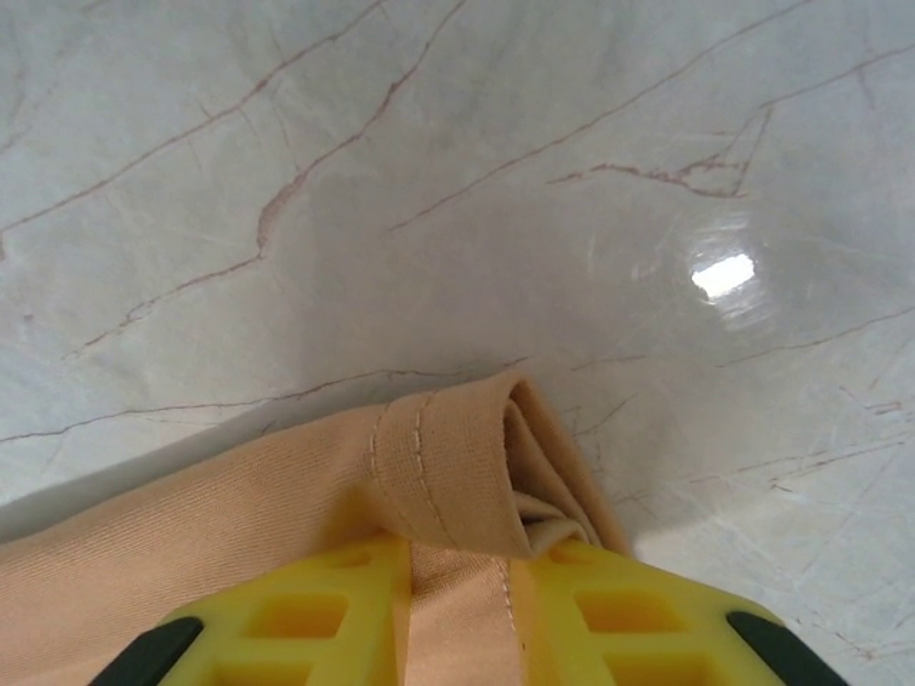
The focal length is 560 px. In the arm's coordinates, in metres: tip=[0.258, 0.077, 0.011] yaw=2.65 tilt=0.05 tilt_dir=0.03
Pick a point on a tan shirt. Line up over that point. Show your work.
Tan shirt: pixel (286, 500)
Going straight down, the gripper lands at: (459, 556)
Offset right in the picture ≈ -0.026 m
Offset up in the picture ≈ 0.014 m
Picture right, in the arm's axes = (cos(yaw), sin(yaw)) = (cos(2.65), sin(2.65)) = (-0.882, 0.472)
Picture up, in the arm's axes = (-sin(yaw), cos(yaw)) = (-0.472, -0.882)
Move = offset right × picture right + offset up × picture up = -0.026 × (-0.882, 0.472) + 0.014 × (-0.472, -0.882) = (0.016, -0.025) m
Target = tip + move = (0.258, 0.077) + (0.016, -0.025) = (0.274, 0.052) m
Distance to move = √(0.016² + (-0.025)²) = 0.030 m
Lined up before moving (within 0.02 m)? 0.030 ≥ 0.02, so no
